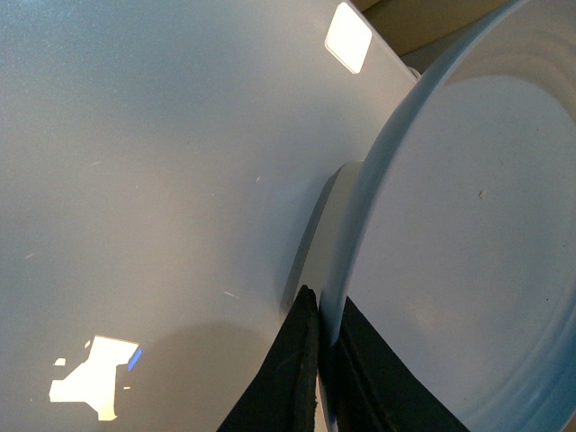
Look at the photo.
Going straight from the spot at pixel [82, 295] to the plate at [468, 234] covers 32.4 cm.
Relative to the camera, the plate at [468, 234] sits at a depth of 14.2 cm.
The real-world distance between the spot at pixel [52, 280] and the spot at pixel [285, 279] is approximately 25.2 cm.
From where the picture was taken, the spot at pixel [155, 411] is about 36.7 cm away.
